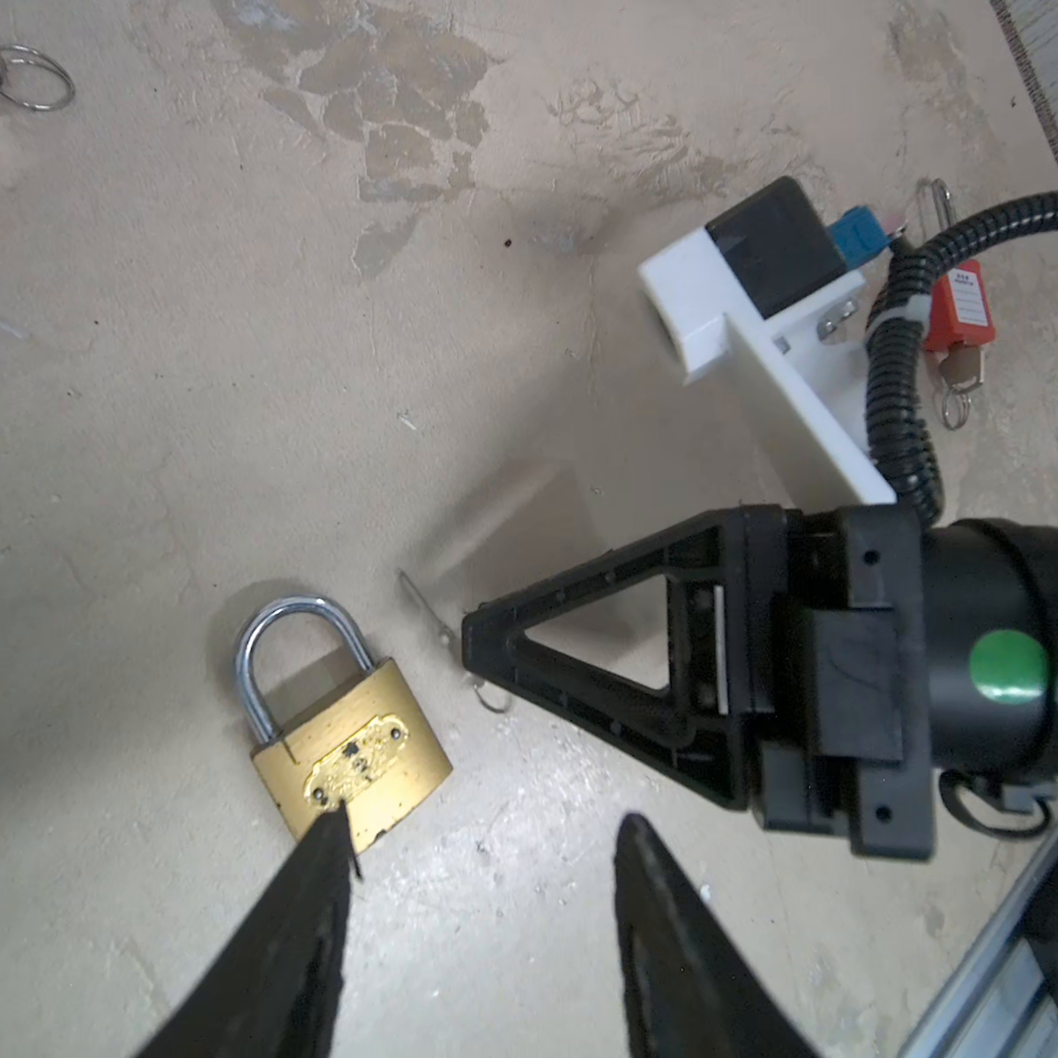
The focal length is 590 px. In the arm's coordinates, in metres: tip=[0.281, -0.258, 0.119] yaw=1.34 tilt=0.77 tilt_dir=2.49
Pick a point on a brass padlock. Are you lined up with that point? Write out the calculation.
Brass padlock: pixel (361, 755)
Spot straight below the gripper: (368, 765)
Error right in the image: about -0.002 m
Error up in the image: about 0.004 m
Image right, in the arm's axes = (cos(yaw), sin(yaw)) = (cos(1.34), sin(1.34)) = (0.229, 0.973)
Image up, in the arm's axes = (-sin(yaw), cos(yaw)) = (-0.973, 0.229)
Move = error right * image right + error up * image up = -0.002 * (0.229, 0.973) + 0.004 * (-0.973, 0.229) = (-0.004, -0.001) m
Goal = tip + move = (0.281, -0.258) + (-0.004, -0.001) = (0.277, -0.259) m
Distance to move = sqrt((-0.004)^2 + (-0.001)^2) = 0.004 m
Lined up (within 0.02 m)? 0.004 < 0.02, so yes
